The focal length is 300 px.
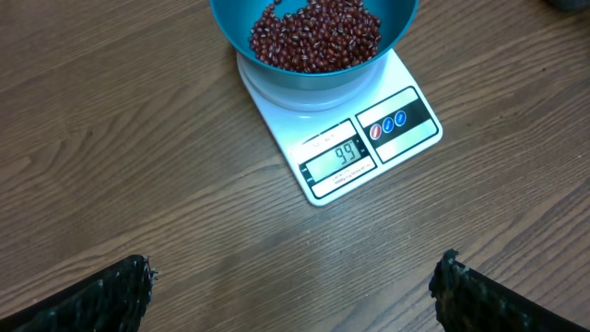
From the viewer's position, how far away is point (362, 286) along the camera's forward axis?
0.28 metres

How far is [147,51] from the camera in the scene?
344 mm

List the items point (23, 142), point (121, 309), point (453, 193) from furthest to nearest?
1. point (23, 142)
2. point (453, 193)
3. point (121, 309)

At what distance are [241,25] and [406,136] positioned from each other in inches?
7.47

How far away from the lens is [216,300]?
0.931ft

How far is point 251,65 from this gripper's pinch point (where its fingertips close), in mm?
197

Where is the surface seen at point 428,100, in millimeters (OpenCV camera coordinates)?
(141, -72, 320)

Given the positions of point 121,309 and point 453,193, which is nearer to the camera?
point 121,309

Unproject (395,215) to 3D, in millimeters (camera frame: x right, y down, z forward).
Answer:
(98, 48, 296)

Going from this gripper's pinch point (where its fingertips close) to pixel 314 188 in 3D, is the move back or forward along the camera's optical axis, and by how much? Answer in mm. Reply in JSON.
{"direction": "forward", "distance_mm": 192}

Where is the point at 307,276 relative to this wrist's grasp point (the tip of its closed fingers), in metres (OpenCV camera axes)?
(0.011, 0.071, 0.191)

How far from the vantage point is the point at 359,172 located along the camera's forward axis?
29.1 cm

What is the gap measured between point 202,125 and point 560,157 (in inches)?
14.72

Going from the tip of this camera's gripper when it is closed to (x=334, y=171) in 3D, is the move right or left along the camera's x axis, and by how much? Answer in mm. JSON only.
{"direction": "right", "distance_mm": 37}

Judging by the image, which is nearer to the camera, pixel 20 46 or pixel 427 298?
pixel 427 298

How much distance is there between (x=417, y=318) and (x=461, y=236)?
0.09 metres

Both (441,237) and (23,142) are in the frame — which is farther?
(23,142)

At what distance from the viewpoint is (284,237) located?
0.966 feet

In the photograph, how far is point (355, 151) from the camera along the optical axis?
0.29m

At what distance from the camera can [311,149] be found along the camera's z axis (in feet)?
0.96

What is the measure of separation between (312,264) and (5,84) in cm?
39.8

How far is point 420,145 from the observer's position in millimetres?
295

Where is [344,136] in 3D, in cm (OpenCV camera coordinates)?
(4.6, -3.0, 29.4)

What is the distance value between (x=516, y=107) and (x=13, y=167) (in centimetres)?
54.2

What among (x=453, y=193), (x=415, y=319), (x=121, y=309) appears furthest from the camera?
(x=453, y=193)

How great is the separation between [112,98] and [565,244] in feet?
1.61

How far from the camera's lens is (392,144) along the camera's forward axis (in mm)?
295
